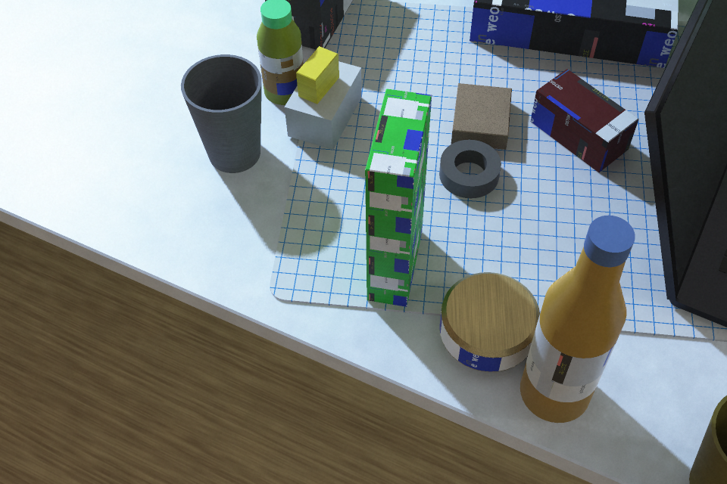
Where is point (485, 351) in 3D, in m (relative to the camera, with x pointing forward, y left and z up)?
(0.773, -0.102, -0.091)

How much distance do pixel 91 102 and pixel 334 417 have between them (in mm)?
657

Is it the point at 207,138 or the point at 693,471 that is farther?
the point at 207,138

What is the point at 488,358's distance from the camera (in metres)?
0.776

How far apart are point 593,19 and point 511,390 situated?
16.61 inches

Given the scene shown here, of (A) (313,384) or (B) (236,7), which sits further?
(A) (313,384)

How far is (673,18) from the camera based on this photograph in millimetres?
972

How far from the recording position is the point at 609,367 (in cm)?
80.4

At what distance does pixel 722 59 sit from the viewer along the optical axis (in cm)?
81.7

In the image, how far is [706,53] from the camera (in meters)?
0.767

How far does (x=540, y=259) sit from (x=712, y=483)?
0.850 ft

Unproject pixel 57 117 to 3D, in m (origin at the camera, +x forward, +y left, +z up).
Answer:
(0.980, 0.324, 0.132)

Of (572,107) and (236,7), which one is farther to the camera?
(236,7)

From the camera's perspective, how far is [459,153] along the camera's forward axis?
917 millimetres

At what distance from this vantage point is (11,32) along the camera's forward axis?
1057 mm

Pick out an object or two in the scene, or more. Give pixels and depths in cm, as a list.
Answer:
- bottle (578,326): 65.5 cm

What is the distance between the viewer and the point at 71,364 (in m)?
1.489

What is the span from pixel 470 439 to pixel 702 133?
28.96 inches
